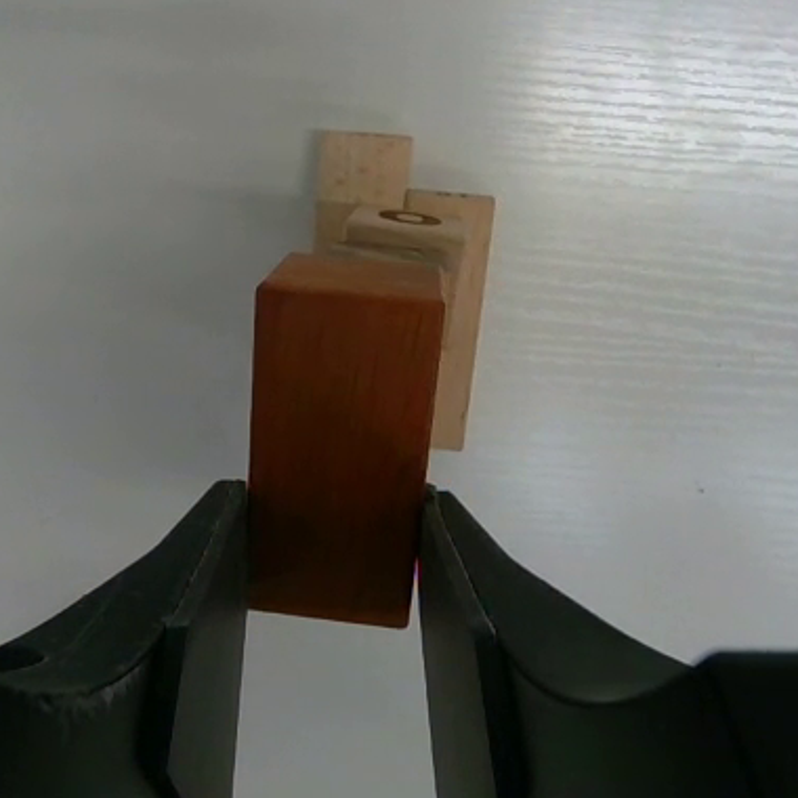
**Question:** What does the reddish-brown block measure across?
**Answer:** 2.9 centimetres

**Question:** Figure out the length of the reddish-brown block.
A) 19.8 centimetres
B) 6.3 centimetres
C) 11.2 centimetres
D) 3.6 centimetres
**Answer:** B) 6.3 centimetres

